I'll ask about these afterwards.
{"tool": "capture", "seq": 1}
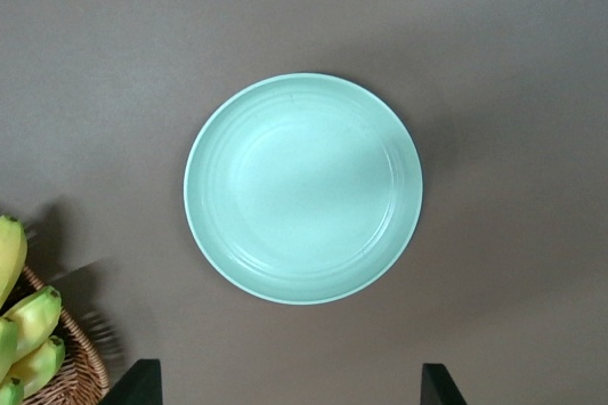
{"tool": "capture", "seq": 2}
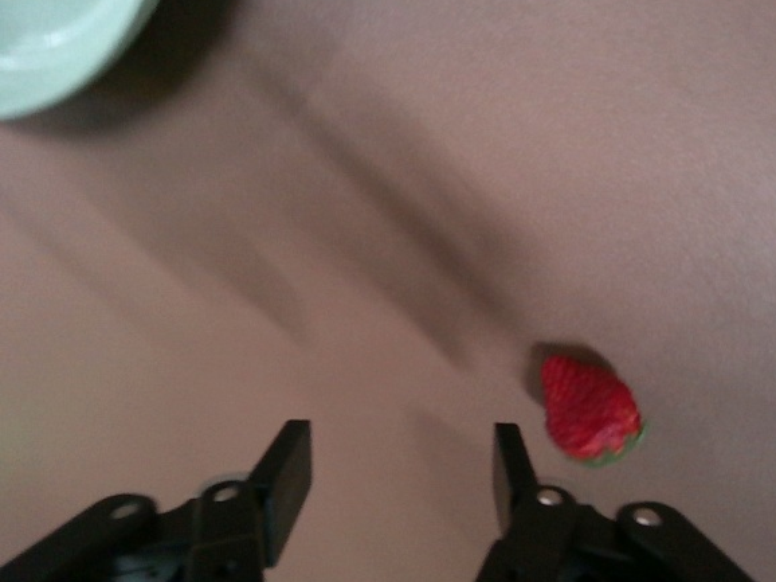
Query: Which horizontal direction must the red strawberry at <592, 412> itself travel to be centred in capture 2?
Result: Left.
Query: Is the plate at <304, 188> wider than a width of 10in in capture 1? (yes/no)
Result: No.
